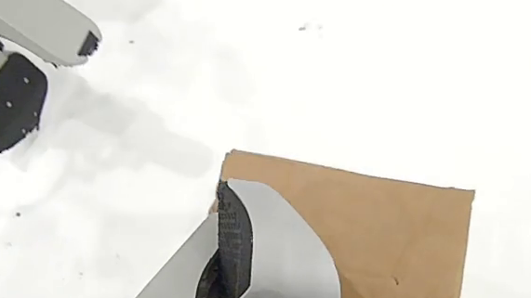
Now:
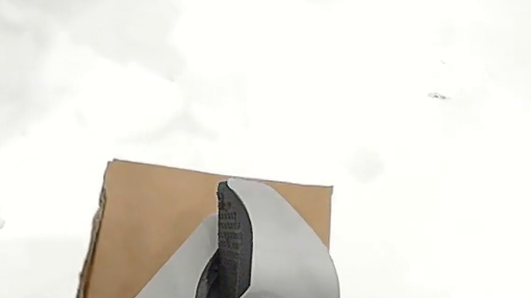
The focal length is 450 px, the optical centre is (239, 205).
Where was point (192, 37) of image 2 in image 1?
[294, 117]
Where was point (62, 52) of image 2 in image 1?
[153, 149]
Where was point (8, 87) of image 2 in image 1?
[102, 196]
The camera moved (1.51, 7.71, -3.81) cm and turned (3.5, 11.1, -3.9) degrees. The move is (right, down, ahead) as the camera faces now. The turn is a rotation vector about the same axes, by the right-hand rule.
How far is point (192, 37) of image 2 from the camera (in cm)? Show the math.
Match in image 1: (294, 117)
Lens distortion: small
With the camera's turn undone = (294, 117) rotated by (-3.5, -11.1, 3.9) degrees = (211, 147)
Disparity in y = 147 − 37 = 110 px
Pixels from centre = 147 − 205 = -58 px
Depth = (focal length × move down − pixels from centre × move ahead) ÷ disparity = (450 × 7.71 − (-58) × (-3.81)) ÷ 110 = (3469.5 − 220.98) ÷ 110 = 3248.52 ÷ 110 = 29.5 cm
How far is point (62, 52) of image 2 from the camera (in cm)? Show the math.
Match in image 1: (153, 149)
Lens distortion: small
With the camera's turn undone = (153, 149) rotated by (-3.5, -11.1, 3.9) degrees = (62, 165)
Disparity in y = 165 − 52 = 113 px
Pixels from centre = 165 − 205 = -40 px
Depth = (focal length × move down − pixels from centre × move ahead) ÷ disparity = (450 × 7.71 − (-40) × (-3.81)) ÷ 113 = (3469.5 − 152.4) ÷ 113 = 3317.1 ÷ 113 = 29.4 cm
